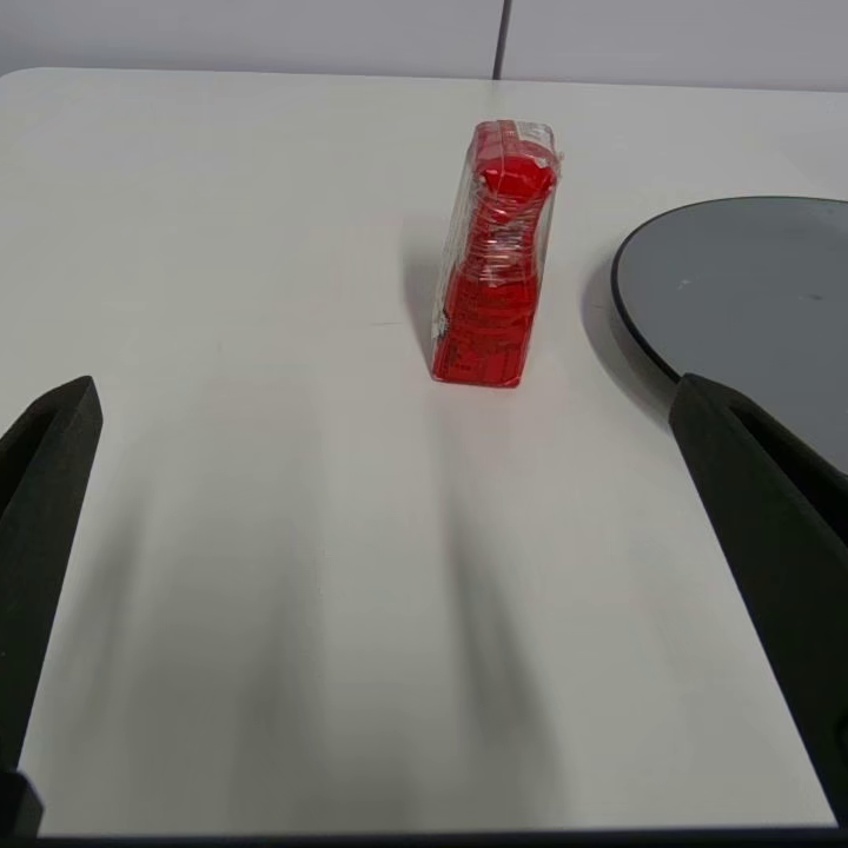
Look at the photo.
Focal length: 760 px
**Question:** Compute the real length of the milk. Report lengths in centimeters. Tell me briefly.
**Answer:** The longest visible dimension of the milk is 9.6 centimetres.

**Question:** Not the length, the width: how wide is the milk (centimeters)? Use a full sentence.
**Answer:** From the image, the width of the milk is estimated at 3.5 centimetres.

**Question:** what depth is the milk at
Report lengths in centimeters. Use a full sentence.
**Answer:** The picture puts the milk at a depth of 26.0 centimetres.

